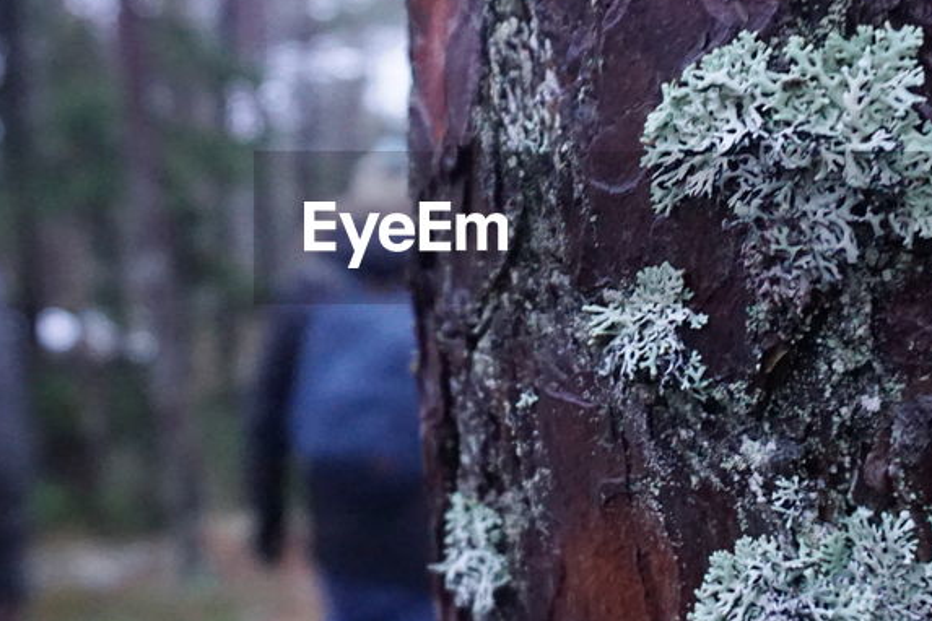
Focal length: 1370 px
Determine whether the backpack at (357,386) is narrower than 0.6 metres. Yes or no?
Yes
Next, the distance between the backpack at (357,386) and the man in dark coat at (360,532). (Unit: m)
Approximately 0.37 metres
how far away is the man in dark coat at (360,532) from the camera in this shot
(Unit: m)
Approximately 3.28 metres
